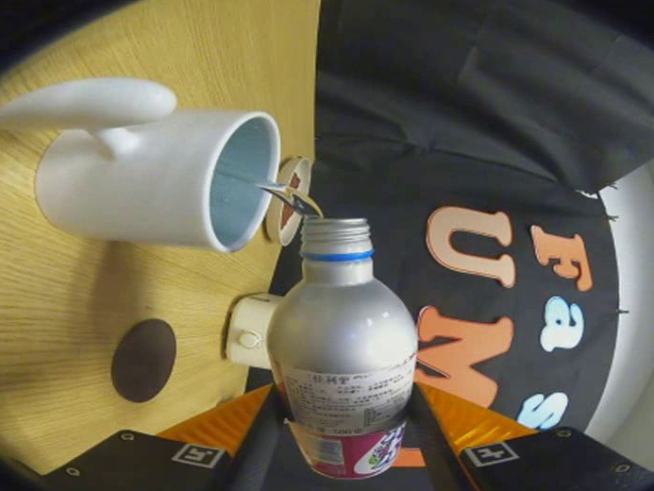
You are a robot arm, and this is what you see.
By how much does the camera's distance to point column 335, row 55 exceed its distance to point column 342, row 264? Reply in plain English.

Around 21.0 in, I think.

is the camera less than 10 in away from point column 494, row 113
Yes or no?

No

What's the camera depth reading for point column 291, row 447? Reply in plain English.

Estimated at 24.9 in.

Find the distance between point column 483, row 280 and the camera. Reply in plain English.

Its depth is about 30.9 in.

